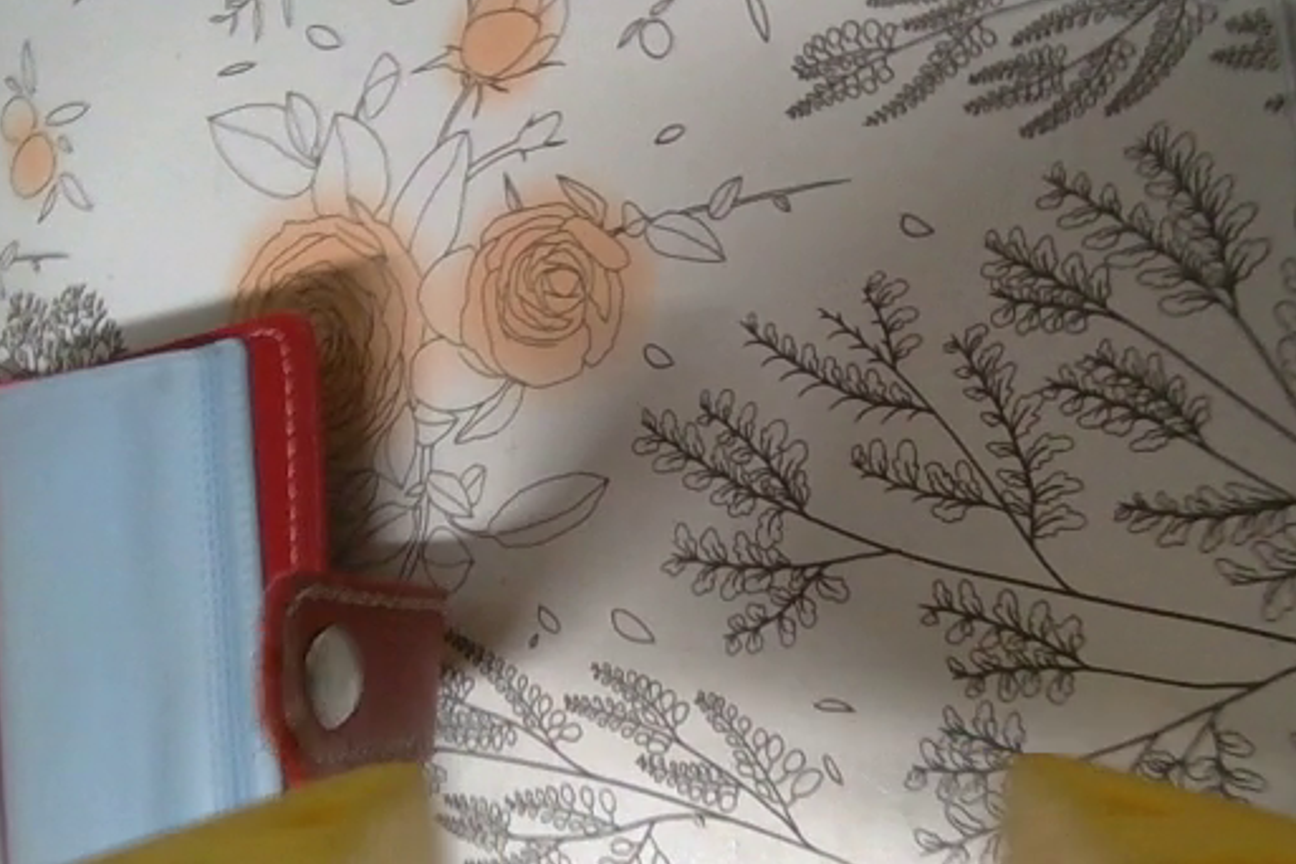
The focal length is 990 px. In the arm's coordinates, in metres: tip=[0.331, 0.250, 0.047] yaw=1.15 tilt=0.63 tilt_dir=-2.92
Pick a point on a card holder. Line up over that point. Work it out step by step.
Card holder: at (107, 584)
Going straight down, the gripper lands at: (825, 723)
Gap right in the picture ≈ -0.106 m
Gap up in the picture ≈ 0.017 m
Picture right, in the arm's axes = (cos(yaw), sin(yaw)) = (cos(1.15), sin(1.15)) = (0.408, 0.913)
Picture up, in the arm's axes = (-sin(yaw), cos(yaw)) = (-0.913, 0.408)
Move = gap right · picture right + gap up · picture up = -0.106 · (0.408, 0.913) + 0.017 · (-0.913, 0.408) = (-0.059, -0.090) m
Target = tip + move = (0.331, 0.250) + (-0.059, -0.090) = (0.272, 0.160) m
Distance to move = √((-0.059)² + (-0.090)²) = 0.108 m
Lined up before moving (within 0.02 m)? 0.108 ≥ 0.02, so no
